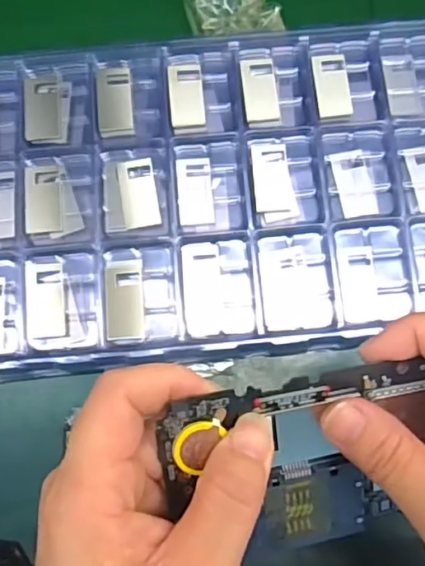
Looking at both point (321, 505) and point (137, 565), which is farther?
point (321, 505)

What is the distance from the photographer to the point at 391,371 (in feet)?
0.670

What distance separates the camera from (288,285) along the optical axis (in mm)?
339

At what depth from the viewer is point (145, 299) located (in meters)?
0.341

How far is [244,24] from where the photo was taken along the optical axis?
1.261ft

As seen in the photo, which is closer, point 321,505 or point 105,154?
point 321,505

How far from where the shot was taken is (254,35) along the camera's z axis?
1.212 ft

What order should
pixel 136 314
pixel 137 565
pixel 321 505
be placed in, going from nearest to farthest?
pixel 137 565 → pixel 321 505 → pixel 136 314

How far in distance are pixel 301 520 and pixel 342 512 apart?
0.016 metres

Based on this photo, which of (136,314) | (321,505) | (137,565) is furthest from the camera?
(136,314)

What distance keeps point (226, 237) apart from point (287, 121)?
0.090m

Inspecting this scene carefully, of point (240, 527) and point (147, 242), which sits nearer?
point (240, 527)

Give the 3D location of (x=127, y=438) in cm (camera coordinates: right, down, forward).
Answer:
(-2.7, 4.9, 18.2)

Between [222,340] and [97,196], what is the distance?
0.387ft

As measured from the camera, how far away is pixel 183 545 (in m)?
0.176

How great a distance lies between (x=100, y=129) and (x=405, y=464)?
274 mm

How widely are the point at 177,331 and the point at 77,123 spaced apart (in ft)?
0.504

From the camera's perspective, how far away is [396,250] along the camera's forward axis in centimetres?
34.0

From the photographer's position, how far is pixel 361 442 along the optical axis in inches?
7.51

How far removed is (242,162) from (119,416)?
0.698 feet

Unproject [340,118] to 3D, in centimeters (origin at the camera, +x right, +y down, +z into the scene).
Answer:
(8.2, -10.6, 35.6)

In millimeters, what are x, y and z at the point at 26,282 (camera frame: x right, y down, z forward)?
(-111, 0, 340)

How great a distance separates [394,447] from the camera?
0.608ft
